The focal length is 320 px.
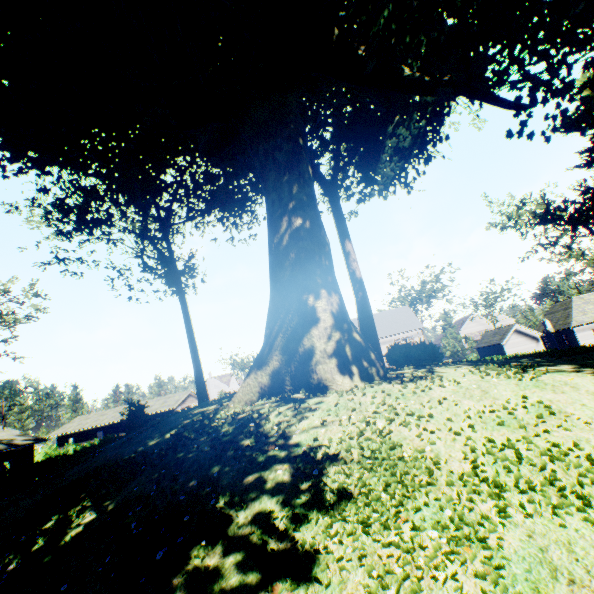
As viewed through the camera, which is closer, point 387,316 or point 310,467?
point 310,467

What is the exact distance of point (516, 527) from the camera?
10.5ft

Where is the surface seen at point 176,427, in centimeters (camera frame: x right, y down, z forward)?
(-380, 412, 1004)

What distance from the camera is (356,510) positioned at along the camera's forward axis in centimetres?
402

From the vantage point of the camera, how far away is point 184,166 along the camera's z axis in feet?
59.8

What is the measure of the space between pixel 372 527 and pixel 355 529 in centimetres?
20

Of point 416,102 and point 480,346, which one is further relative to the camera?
point 480,346

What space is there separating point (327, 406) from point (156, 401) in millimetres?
52810

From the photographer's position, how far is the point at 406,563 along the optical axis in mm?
3126

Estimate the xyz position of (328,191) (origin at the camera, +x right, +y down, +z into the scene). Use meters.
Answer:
(1.58, -5.29, 16.05)

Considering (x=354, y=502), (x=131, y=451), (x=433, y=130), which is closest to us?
(x=354, y=502)

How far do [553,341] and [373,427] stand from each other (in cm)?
6039

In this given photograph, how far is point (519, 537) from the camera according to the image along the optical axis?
309 cm

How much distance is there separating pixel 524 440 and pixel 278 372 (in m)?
5.79

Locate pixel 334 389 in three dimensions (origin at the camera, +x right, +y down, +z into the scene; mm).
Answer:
(949, 2337, 8100)

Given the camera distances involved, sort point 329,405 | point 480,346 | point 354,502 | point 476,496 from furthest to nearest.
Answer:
point 480,346, point 329,405, point 354,502, point 476,496

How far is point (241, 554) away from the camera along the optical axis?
3975 millimetres

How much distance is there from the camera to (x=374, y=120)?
14.4 meters

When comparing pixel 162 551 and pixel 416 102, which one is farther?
pixel 416 102

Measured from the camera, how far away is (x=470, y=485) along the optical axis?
12.4ft

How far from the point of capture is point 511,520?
330 cm

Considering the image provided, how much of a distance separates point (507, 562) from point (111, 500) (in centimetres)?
734

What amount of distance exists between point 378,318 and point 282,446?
1828 inches
